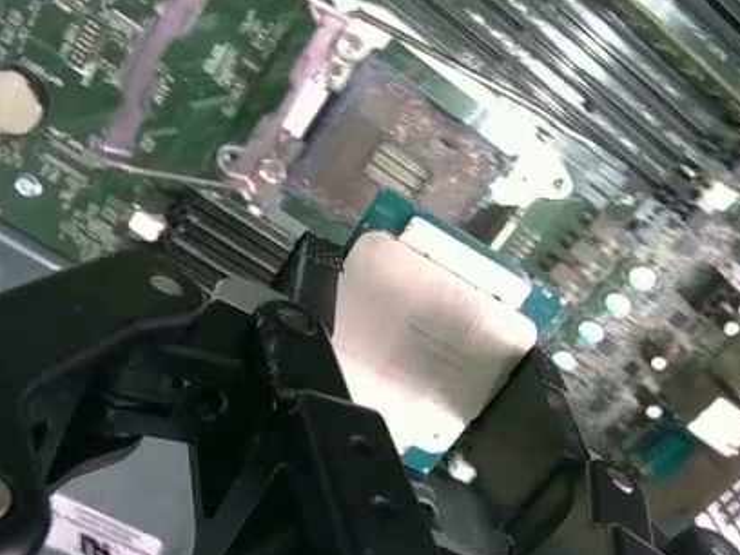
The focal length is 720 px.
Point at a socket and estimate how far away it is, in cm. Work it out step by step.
Pixel: (394, 136)
Opposite edges: (321, 120), (461, 224)
Size in the image = √((461 - 321)² + (224 - 120)²) = 174 px
Physical size ≈ 5.8 cm
Distance from the camera = focal length × physical size / size in the image = 720 × 5.8 / 174 = 24.0 cm
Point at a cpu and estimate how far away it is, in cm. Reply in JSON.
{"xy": [434, 343], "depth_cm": 15.0}
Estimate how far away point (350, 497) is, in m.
0.079
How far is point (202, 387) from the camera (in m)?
0.108
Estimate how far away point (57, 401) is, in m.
0.087
